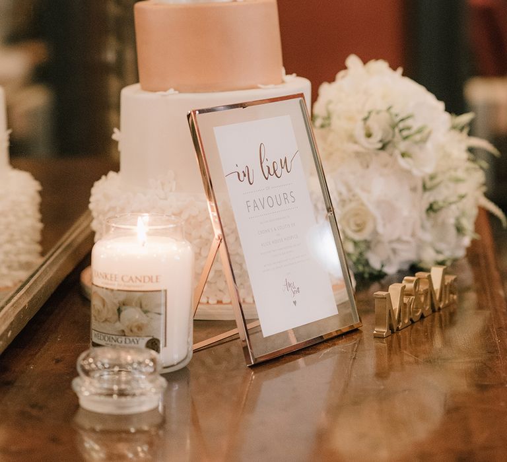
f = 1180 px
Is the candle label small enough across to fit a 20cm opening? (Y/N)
Y
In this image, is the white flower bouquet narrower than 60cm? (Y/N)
Y
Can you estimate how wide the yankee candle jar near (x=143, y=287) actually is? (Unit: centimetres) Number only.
10
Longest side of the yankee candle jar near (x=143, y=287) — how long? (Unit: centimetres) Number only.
15
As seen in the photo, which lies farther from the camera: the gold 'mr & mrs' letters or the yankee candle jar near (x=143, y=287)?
gold 'mr & mrs' letters
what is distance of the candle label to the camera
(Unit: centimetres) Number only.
112
